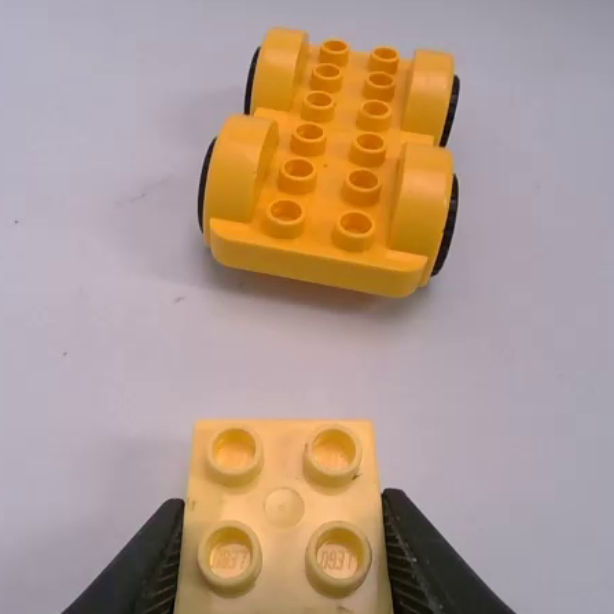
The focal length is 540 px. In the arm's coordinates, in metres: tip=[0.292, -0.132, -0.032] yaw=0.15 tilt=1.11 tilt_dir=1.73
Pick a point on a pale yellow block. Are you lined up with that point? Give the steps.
Pale yellow block: at (285, 537)
Going straight down, the gripper lands at: (282, 526)
Gap right in the image: about 0.000 m
Gap up in the image: about -0.005 m
Image right, in the arm's axes = (cos(yaw), sin(yaw)) = (cos(0.15), sin(0.15)) = (0.989, 0.149)
Image up, in the arm's axes = (-sin(yaw), cos(yaw)) = (-0.149, 0.989)
Move = gap right * image right + gap up * image up = 0.000 * (0.989, 0.149) + (-0.005) * (-0.149, 0.989) = (0.001, -0.005) m
New position = tip + move = (0.292, -0.132) + (0.001, -0.005) = (0.293, -0.137) m
Length of the move = sqrt(0.001^2 + (-0.005)^2) = 0.005 m
Lined up (within 0.02 m)? 0.005 < 0.02, so yes
